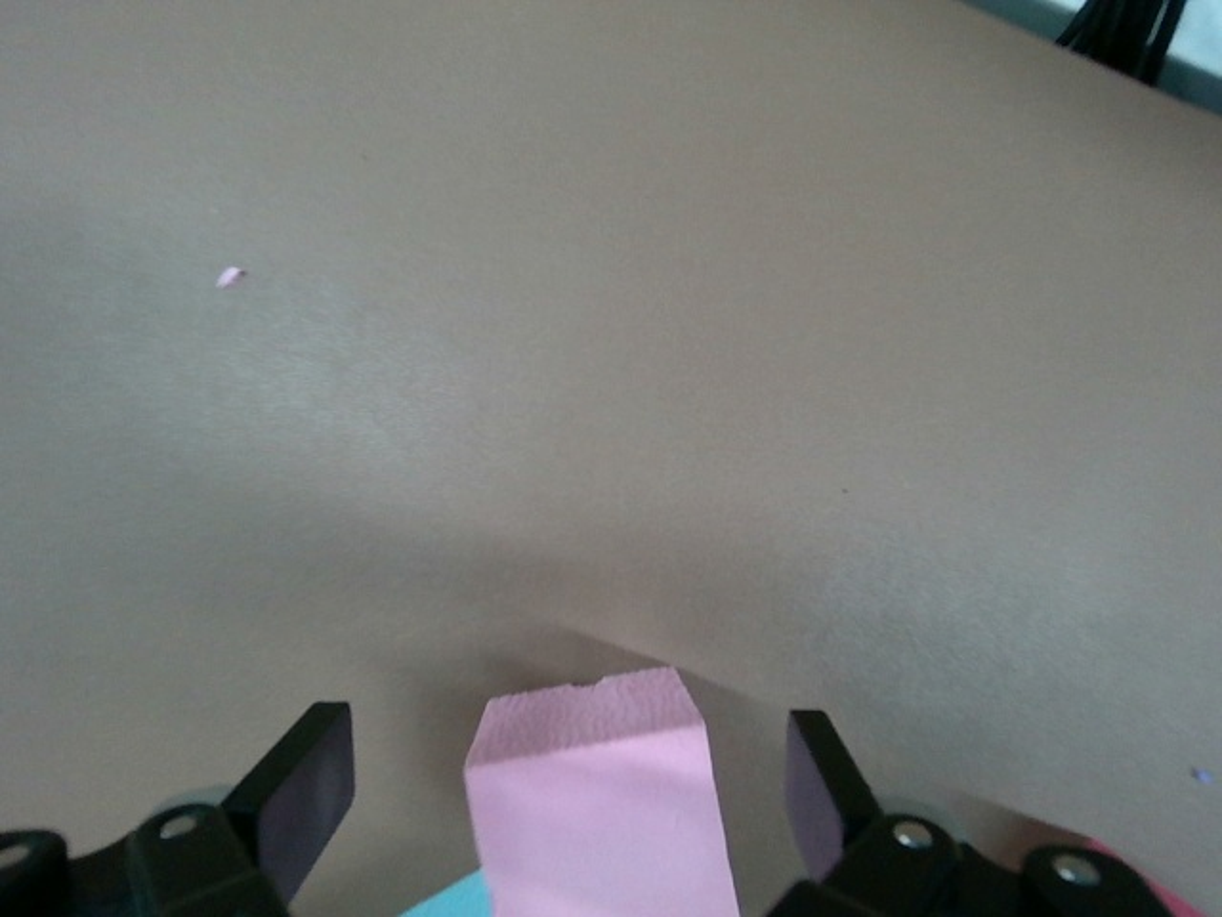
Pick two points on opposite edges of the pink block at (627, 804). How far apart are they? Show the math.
Real size ≈ 5.8 cm
Opposite edges: (476, 832), (714, 789)
Size in pixels = √((714 - 476)² + (832 - 789)²) = 242 px
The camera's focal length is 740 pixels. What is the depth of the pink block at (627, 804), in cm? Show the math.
Distance from the camera = focal length × real size / size in pixels = 740 × 5.8 / 242 = 17.7 cm
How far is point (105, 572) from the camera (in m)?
0.230
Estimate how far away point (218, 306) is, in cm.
23.3
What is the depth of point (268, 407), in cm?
23.3
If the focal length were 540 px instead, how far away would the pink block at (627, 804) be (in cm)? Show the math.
Distance from the camera = focal length × real size / size in pixels = 540 × 5.8 / 242 = 12.9 cm
